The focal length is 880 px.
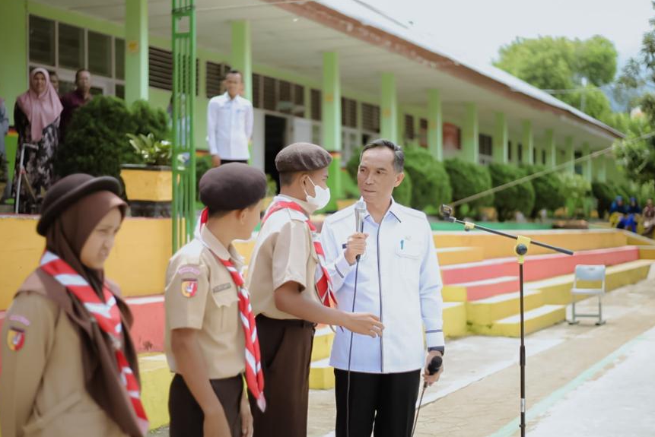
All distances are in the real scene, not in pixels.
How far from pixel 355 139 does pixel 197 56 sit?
6859mm

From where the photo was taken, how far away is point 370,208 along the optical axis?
4.09 metres

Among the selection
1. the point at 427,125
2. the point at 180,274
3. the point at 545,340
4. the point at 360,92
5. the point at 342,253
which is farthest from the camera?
the point at 427,125

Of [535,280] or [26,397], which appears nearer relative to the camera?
[26,397]

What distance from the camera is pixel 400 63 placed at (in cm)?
1832

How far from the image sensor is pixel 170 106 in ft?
44.5

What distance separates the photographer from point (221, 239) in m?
3.09

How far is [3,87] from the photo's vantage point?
40.1ft

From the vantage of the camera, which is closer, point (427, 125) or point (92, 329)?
point (92, 329)

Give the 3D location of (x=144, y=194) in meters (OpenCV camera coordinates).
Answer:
(-1.77, -0.24, 8.56)

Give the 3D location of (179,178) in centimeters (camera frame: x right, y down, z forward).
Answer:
(-140, -38, 836)

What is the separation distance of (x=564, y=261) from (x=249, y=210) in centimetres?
1662

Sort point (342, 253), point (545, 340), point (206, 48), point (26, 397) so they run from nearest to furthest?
point (26, 397), point (342, 253), point (545, 340), point (206, 48)

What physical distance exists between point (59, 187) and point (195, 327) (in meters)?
0.63

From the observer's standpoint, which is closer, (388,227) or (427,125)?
(388,227)

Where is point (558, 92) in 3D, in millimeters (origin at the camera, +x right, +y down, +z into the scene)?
(15569, -8530, 59248)

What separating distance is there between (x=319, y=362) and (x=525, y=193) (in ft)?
56.8

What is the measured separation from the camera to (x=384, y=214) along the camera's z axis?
161 inches

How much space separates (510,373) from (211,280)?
6593mm

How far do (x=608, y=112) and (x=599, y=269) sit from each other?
4866 cm

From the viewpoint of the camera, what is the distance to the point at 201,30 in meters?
14.9

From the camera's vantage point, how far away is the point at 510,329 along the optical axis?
38.8ft

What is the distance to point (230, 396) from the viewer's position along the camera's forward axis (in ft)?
10.0
